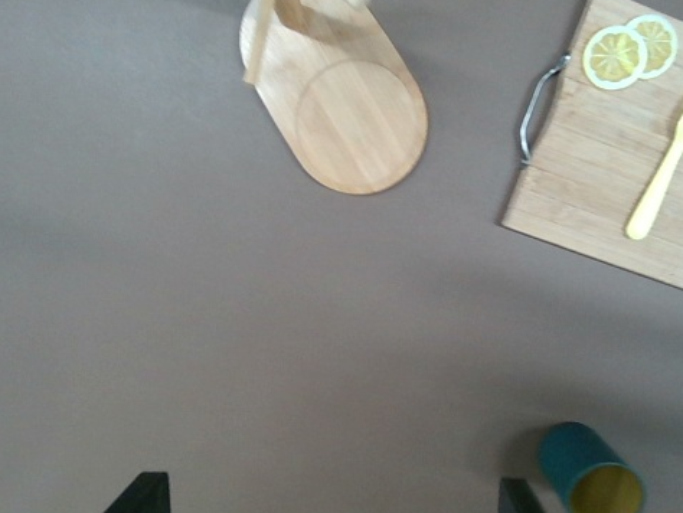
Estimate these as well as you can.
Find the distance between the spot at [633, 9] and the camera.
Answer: approx. 21.1 inches
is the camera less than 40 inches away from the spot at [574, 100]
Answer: yes
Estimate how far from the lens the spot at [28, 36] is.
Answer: approx. 22.1 inches
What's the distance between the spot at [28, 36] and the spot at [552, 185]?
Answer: approx. 20.9 inches
